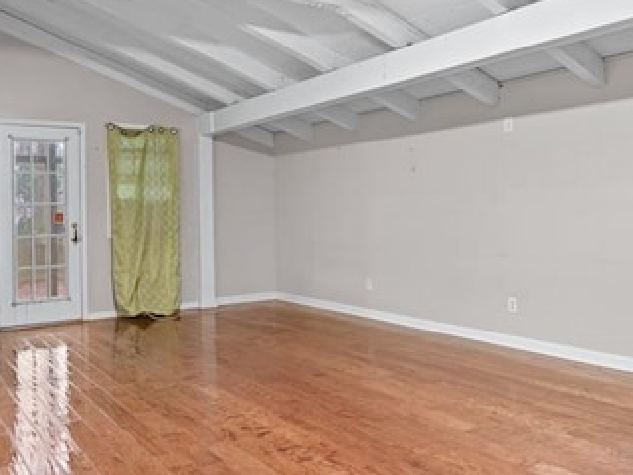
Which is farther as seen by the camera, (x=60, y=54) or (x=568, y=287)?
(x=60, y=54)

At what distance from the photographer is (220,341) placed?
557 cm

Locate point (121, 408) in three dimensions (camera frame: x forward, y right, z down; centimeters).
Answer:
(357, -119, 104)

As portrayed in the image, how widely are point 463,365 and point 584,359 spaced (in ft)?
3.09

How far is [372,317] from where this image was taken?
6.76 metres

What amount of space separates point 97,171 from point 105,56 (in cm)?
127

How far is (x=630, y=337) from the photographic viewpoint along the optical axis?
4.72 m

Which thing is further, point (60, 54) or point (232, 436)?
point (60, 54)

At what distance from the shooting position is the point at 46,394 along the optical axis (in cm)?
382

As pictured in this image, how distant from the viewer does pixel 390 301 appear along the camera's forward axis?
6581mm

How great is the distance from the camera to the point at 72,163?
21.0ft

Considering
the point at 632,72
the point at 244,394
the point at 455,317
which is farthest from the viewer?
the point at 455,317

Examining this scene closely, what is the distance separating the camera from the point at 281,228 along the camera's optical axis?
26.6ft

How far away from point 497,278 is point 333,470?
3207 millimetres

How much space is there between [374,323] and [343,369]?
6.36ft

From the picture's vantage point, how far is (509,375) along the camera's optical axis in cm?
455

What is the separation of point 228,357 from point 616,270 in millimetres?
3012

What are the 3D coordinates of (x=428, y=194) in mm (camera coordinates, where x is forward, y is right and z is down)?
(6157, 1065, -420)

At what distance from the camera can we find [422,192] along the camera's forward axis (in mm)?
6218

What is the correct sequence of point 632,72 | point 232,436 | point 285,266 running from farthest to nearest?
point 285,266 → point 632,72 → point 232,436

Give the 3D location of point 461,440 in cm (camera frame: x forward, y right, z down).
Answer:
(325, 73, 104)

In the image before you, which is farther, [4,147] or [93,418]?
[4,147]

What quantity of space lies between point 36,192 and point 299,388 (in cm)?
388
